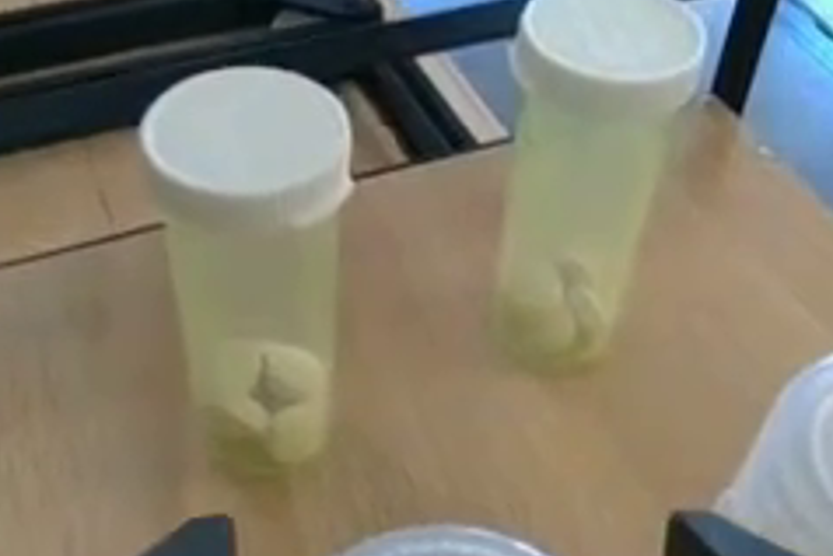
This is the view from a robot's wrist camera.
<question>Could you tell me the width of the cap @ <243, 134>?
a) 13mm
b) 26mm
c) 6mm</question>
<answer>b) 26mm</answer>
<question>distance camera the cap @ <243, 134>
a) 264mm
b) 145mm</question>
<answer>b) 145mm</answer>
